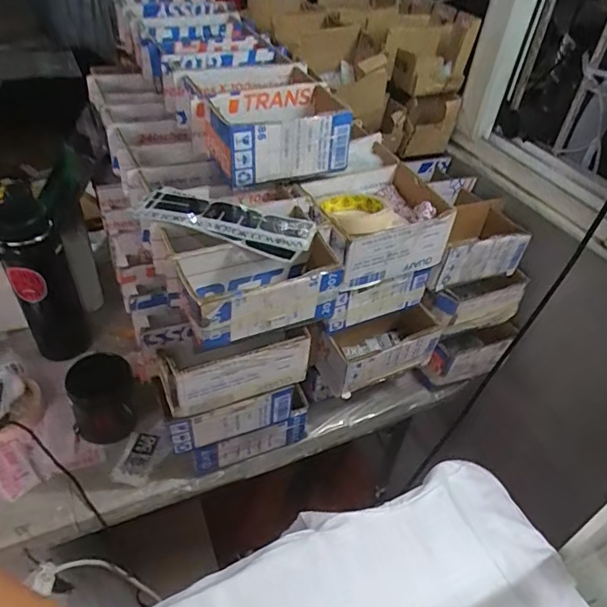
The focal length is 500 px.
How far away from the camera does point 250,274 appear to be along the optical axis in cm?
55.2

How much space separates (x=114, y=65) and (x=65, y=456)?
2.155 feet

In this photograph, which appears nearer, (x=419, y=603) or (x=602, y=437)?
(x=419, y=603)

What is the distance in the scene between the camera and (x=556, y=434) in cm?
81.5

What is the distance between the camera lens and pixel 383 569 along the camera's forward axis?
47.3cm

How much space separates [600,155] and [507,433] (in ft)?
1.728

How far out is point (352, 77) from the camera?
0.818m

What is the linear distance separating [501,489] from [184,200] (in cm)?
49.0

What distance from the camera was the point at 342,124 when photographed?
0.585 m

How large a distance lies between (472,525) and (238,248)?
0.375m

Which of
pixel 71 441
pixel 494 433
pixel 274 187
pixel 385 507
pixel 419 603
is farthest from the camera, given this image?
pixel 494 433

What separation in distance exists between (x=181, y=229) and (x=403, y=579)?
41.0cm

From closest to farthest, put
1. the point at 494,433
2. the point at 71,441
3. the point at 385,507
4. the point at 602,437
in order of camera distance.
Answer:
the point at 385,507, the point at 71,441, the point at 602,437, the point at 494,433

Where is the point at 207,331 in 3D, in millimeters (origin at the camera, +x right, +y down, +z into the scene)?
(-92, 26, 478)

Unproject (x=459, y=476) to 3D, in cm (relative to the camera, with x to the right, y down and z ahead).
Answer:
(17.6, 19.6, 56.2)

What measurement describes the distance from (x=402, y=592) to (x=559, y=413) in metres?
0.485

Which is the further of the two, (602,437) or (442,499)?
(602,437)

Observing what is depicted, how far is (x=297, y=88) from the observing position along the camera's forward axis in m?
0.630

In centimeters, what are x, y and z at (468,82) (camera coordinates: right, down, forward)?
(27.2, -36.5, 82.3)

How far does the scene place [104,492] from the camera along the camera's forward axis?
0.651 m

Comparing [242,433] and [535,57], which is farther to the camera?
[535,57]

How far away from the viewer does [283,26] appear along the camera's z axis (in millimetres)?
795

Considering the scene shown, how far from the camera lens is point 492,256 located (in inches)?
28.53
